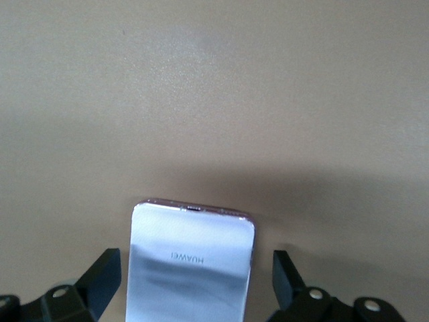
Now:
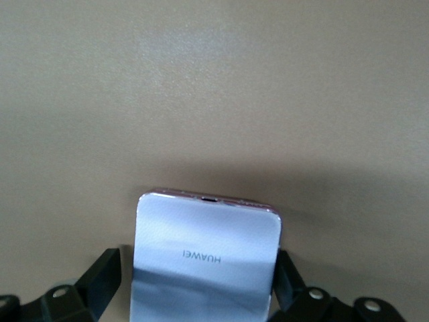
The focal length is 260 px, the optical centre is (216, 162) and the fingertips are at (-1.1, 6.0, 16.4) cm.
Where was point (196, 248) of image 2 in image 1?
[182, 250]
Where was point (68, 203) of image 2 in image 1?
[68, 208]
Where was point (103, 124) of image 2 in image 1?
[101, 132]
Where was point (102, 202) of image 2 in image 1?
[100, 207]
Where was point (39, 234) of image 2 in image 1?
[42, 237]
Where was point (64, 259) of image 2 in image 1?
[65, 259]
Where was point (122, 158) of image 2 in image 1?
[118, 165]
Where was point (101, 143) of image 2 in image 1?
[99, 152]
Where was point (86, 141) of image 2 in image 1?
[85, 150]
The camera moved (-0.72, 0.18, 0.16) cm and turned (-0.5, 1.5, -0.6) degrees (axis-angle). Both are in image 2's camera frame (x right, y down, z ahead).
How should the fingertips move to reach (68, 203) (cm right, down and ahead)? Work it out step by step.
Same point in image 1: (68, 208)
Lens distortion: small
With the camera's turn undone = (68, 208) rotated by (0.5, -1.5, 0.6) degrees = (59, 205)
Shift in x = 59 - 68 = -9 px, too small to triangulate
Depth by eye: about 15.2 cm
Right of the camera = (x - centre x) * depth / focal length = (68 - 216) * 15.2 / 260 = -8.7 cm
Down from the camera = (y - centre y) * depth / focal length = (203 - 162) * 15.2 / 260 = 2.4 cm
Offset = (right, down, depth) - fingertips = (-8.7, 2.4, 15.2) - (-1.1, 6.0, 16.4) = (-7.6, -3.6, -1.2) cm
Would closing now pinch that exact spot? no
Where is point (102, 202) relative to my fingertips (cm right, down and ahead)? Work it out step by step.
Same point in image 1: (100, 207)
Lens distortion: small
With the camera's turn undone = (100, 207) rotated by (0.5, -1.5, 0.6) degrees = (91, 204)
Shift in x = 91 - 102 = -11 px
Pixels from centre = 91 - 216 = -125 px
Depth = (focal length * move right - pixels from centre * move ahead) / shift = (260 * (-0.72) - (-125) * 0.16) / (-11) = (-187.2 - (-20)) / (-11) = -167.2 / (-11) = 15.2 cm
Right of the camera = (x - centre x) * depth / focal length = (102 - 216) * 15.2 / 260 = -6.7 cm
Down from the camera = (y - centre y) * depth / focal length = (202 - 162) * 15.2 / 260 = 2.3 cm
Offset = (right, down, depth) - fingertips = (-6.7, 2.3, 15.2) - (-1.1, 6.0, 16.4) = (-5.6, -3.7, -1.2) cm
Would closing now pinch that exact spot? no
